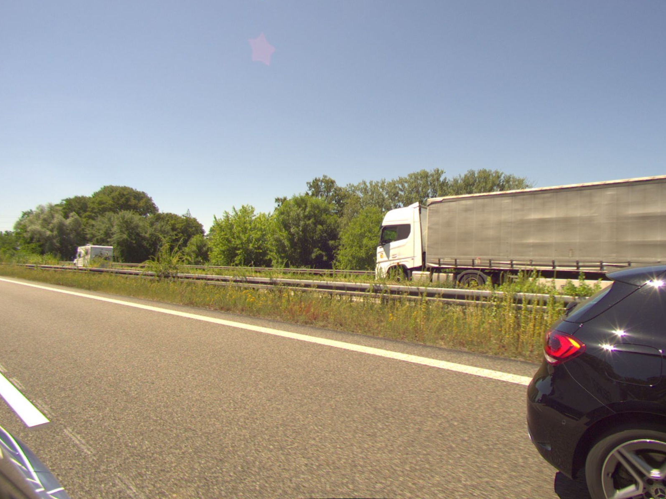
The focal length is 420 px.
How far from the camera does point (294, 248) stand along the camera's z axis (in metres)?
48.5

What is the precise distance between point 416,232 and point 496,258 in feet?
12.1

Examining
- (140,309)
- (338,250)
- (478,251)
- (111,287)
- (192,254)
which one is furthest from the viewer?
(192,254)

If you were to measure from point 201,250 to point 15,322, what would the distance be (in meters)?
63.1

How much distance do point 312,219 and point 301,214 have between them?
1458mm

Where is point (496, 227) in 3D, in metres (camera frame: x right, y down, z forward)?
(6.20, -0.80, 15.46)

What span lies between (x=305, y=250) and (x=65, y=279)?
1161 inches

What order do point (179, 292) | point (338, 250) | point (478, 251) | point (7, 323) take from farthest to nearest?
1. point (338, 250)
2. point (478, 251)
3. point (179, 292)
4. point (7, 323)

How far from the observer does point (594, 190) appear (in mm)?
13336

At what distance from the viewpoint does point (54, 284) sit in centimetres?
2212

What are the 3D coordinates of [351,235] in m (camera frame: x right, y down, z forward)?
(1.93, -1.37, 41.37)

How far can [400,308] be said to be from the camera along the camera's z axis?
8.67 meters

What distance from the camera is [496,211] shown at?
15489 mm

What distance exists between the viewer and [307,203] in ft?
162

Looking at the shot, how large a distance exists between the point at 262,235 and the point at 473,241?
4039cm

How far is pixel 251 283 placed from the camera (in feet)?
41.3

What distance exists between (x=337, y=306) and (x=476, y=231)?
10.9m

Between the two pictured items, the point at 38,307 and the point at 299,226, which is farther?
the point at 299,226

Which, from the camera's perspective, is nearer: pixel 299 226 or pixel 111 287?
pixel 111 287

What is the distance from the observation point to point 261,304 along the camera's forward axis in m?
10.3

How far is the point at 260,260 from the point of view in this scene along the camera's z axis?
180 feet

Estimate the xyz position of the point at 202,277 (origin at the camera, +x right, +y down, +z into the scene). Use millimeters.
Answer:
(-4432, 930, 14390)

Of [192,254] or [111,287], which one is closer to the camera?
[111,287]
